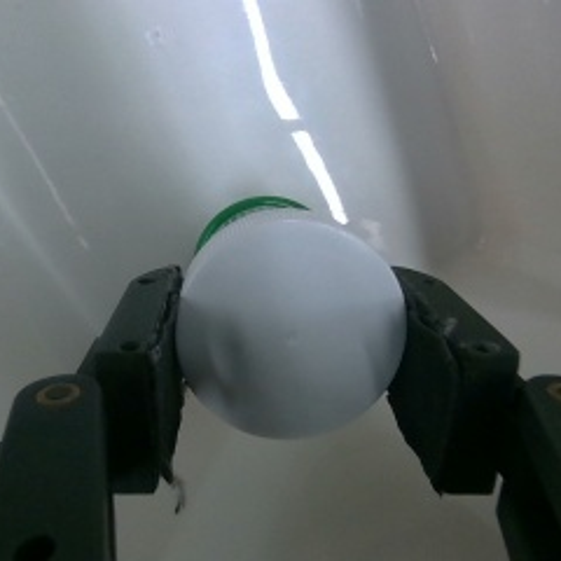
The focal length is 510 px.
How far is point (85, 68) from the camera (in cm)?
14.6
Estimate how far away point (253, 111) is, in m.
0.154
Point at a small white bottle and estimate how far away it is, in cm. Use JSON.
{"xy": [286, 326], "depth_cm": 8.6}
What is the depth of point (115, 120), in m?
0.150
